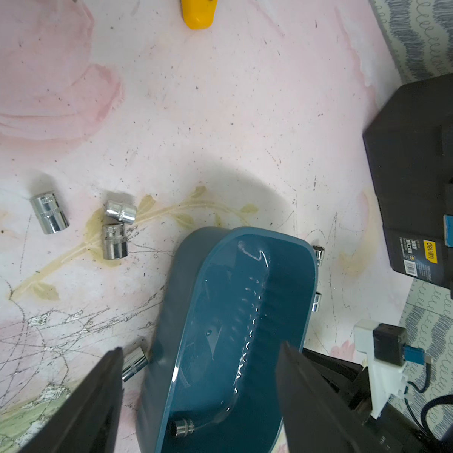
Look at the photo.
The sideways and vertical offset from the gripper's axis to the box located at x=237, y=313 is 0.043 m right and 0.148 m down.
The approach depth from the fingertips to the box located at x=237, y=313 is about 0.168 m.
